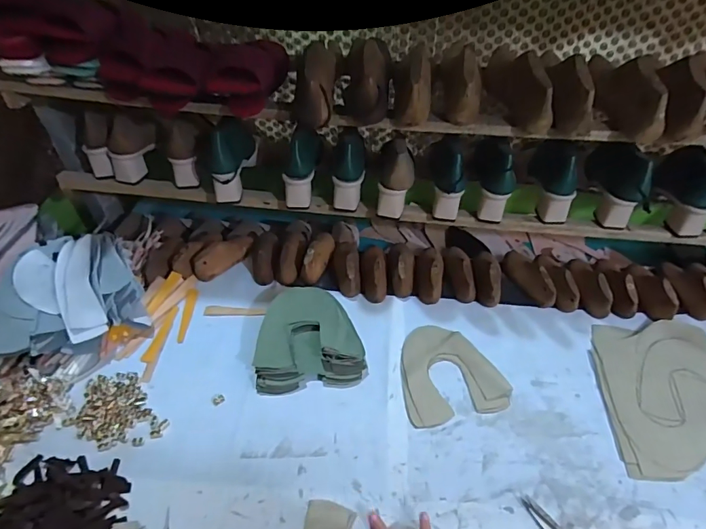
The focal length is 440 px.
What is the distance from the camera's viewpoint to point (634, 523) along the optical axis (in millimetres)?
563

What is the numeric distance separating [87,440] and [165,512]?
0.540ft

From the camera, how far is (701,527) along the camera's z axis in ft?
1.841

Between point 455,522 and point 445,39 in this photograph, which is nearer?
point 455,522

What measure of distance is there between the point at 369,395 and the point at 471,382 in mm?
166

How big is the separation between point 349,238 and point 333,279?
0.212 m

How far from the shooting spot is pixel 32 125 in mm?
1031

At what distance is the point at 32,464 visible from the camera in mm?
600

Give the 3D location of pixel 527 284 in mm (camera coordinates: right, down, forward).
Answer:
(327, 38, 820)

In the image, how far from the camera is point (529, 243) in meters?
1.154

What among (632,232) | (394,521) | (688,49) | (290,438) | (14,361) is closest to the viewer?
(394,521)

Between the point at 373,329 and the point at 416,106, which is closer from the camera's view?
the point at 416,106

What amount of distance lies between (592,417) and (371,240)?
25.25 inches

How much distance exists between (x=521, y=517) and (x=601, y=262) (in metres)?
0.528

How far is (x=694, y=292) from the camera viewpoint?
0.804 m

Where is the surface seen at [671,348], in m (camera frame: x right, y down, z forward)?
(0.535, 0.141, 0.733)

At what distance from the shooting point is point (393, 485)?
1.944ft

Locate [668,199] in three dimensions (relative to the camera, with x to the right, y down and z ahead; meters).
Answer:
(0.584, -0.120, 0.808)

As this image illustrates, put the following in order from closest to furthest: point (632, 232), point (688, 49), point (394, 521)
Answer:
1. point (394, 521)
2. point (632, 232)
3. point (688, 49)

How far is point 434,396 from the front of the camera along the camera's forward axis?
683 millimetres

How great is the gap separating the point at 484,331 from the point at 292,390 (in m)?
0.349

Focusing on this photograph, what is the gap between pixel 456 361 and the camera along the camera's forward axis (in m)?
0.727

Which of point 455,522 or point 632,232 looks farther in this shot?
point 632,232
